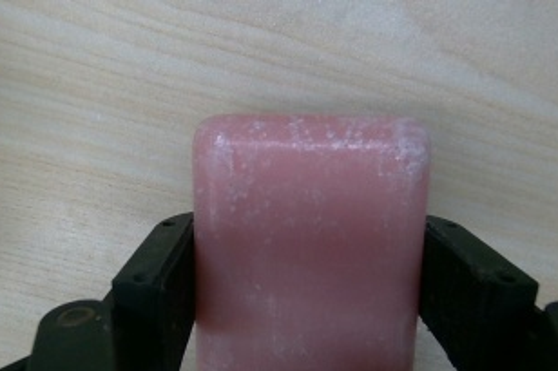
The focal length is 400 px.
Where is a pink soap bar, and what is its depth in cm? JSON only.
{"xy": [310, 181], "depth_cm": 7.1}
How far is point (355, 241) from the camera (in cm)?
7.3
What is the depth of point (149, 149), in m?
0.115
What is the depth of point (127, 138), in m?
0.115
